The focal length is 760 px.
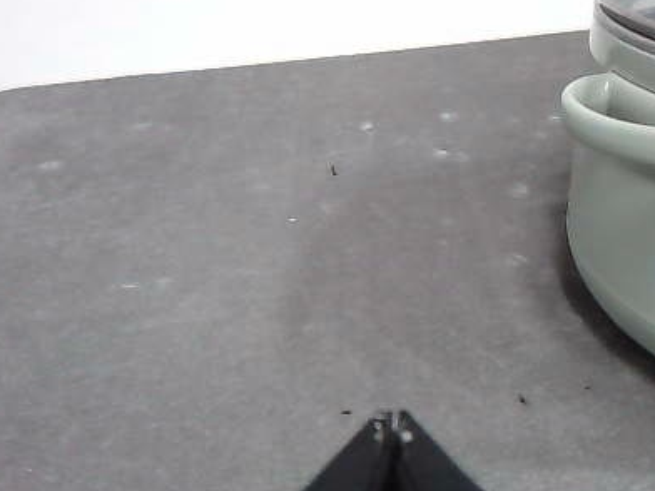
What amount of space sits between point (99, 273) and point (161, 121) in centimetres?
24.3

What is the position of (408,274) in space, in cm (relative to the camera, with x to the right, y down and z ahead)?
(4.3, 1.5, 39.6)

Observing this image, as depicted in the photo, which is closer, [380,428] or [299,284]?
[380,428]

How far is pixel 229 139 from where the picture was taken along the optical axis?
59.6cm

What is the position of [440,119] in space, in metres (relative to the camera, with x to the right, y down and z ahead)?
(0.087, -0.097, 0.582)

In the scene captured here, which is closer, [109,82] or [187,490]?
[187,490]

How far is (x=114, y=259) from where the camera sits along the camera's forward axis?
0.448 meters

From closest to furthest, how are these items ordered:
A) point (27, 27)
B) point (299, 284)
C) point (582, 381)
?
point (582, 381)
point (299, 284)
point (27, 27)

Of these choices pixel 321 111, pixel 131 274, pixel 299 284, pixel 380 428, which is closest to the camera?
pixel 380 428

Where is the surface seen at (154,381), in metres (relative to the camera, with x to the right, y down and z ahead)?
(-0.077, 0.061, 0.344)

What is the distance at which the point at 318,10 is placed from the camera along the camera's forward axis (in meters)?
0.748

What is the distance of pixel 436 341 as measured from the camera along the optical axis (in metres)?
0.343

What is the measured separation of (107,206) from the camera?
0.511 metres

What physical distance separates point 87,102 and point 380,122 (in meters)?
0.283

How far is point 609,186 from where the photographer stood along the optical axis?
27.5 centimetres

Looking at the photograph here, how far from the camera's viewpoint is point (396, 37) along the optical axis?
2.514 feet

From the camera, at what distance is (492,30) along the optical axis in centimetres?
76.9

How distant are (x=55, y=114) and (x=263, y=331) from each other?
1.355 ft

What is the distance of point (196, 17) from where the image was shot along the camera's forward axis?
0.743m

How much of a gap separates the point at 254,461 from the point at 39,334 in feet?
0.502

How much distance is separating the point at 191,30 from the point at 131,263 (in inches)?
14.78

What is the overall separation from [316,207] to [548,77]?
271 millimetres

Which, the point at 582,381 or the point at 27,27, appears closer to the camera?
the point at 582,381
